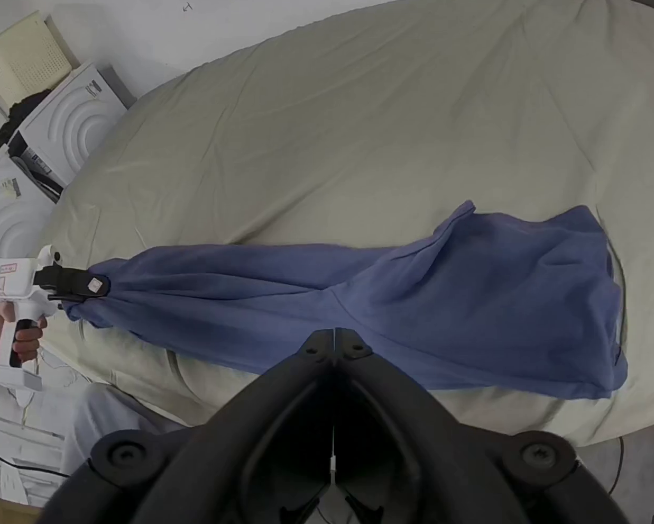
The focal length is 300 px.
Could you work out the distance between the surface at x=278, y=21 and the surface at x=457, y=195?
113 centimeters
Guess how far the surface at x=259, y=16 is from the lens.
91 centimeters
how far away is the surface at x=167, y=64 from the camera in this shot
113 centimeters
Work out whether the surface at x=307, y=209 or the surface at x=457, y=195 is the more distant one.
The surface at x=307, y=209
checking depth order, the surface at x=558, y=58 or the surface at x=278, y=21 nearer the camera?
The surface at x=558, y=58
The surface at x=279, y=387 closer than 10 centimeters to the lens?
Yep
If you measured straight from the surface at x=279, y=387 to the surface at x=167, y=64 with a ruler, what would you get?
165 centimeters
